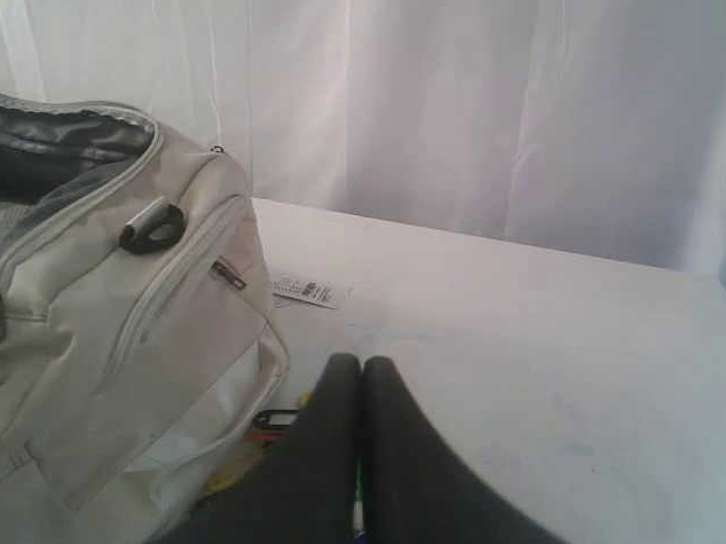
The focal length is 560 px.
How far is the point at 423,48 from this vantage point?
2.341ft

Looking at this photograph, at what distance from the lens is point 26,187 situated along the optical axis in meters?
0.547

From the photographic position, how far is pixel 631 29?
64.9 cm

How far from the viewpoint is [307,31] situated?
74.6 cm

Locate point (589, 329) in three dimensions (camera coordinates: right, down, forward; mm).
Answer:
(233, 59, 588)

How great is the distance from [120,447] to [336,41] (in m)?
0.578

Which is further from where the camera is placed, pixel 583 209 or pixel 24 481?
pixel 583 209

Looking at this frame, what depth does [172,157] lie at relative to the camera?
422 millimetres

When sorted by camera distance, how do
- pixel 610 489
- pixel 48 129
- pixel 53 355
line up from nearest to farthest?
pixel 53 355
pixel 610 489
pixel 48 129

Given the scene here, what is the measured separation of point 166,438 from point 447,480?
0.344 m

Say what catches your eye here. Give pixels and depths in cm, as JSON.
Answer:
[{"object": "white tabletop", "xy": [513, 341], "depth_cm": 56.3}, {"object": "white paper tag", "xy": [302, 291], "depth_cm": 63.1}]

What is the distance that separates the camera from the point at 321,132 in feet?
2.663

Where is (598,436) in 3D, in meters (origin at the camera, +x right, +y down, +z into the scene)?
(0.186, 0.130, 0.457)

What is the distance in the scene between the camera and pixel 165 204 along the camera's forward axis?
14.67 inches

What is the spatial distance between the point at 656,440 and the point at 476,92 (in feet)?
1.513

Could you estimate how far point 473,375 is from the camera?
20.33 inches

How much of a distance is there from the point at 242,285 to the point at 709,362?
1.455 feet

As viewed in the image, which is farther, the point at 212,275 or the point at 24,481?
the point at 212,275
